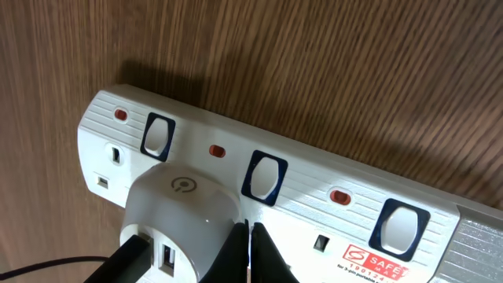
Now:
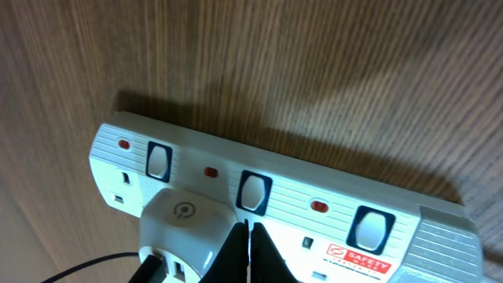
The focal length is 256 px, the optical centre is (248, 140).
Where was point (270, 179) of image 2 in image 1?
[286, 162]
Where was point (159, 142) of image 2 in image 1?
[162, 114]
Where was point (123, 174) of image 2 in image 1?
[114, 150]
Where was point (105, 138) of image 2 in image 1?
[100, 107]
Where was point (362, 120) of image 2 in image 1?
[394, 102]
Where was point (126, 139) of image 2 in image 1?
[124, 109]
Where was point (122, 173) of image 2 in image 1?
[113, 149]
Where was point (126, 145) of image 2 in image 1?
[122, 116]
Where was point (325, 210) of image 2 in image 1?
[347, 202]
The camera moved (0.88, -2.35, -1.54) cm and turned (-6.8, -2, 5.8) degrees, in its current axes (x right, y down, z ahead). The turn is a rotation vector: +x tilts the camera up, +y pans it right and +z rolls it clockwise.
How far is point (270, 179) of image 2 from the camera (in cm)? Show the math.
Same point in image 1: (286, 162)
Lens distortion: small
Corrected for the turn = (286, 162) rotated by (6.8, 2, -5.8) degrees = (296, 127)
Disparity in y = 127 - 179 = -52 px
Pixels from centre = 127 - 140 = -13 px
Depth = (focal length × move down - pixels from centre × move ahead) / disparity = (256 × (-2.35) - (-13) × (-1.54)) / (-52) = (-601.6 - 20.02) / (-52) = -621.62 / (-52) = 12.0 cm
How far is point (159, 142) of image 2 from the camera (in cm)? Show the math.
Same point in image 1: (162, 114)
Lens distortion: small
Corrected for the turn = (162, 114) rotated by (6.8, 2, -5.8) degrees = (167, 92)
Disparity in y = 92 - 142 = -50 px
Pixels from centre = 92 - 140 = -48 px
Depth = (focal length × move down - pixels from centre × move ahead) / disparity = (256 × (-2.35) - (-48) × (-1.54)) / (-50) = (-601.6 - 73.92) / (-50) = -675.52 / (-50) = 13.5 cm
